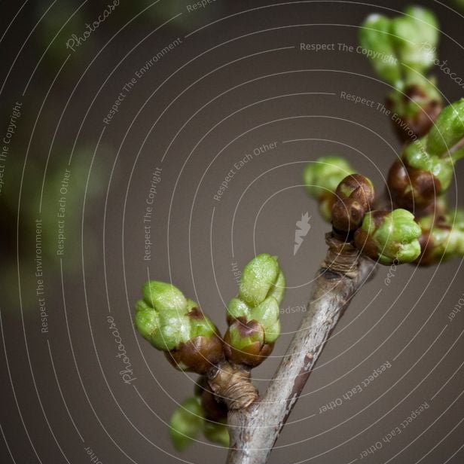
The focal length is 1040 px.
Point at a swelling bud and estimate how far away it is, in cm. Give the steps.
Location: (178, 328)
Opposite edges: (142, 287), (213, 365)
Size in pixels = √((213 − 142)² + (365 − 287)²) = 105 px
Actual size ≈ 1.1 cm
Distance = focal length × actual size ÷ size in pixels = 1040 × 1.1 ÷ 105 = 10.9 cm
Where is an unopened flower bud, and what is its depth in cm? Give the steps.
Location: (255, 312)
Opposite edges: (245, 364), (269, 255)
Size in pixels = √((269 − 245)² + (364 − 255)²) = 112 px
Actual size ≈ 1.2 cm
Distance = focal length × actual size ÷ size in pixels = 1040 × 1.2 ÷ 112 = 11.1 cm
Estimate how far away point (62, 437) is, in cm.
13.2
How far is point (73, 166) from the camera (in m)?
0.13
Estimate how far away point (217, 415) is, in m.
0.12
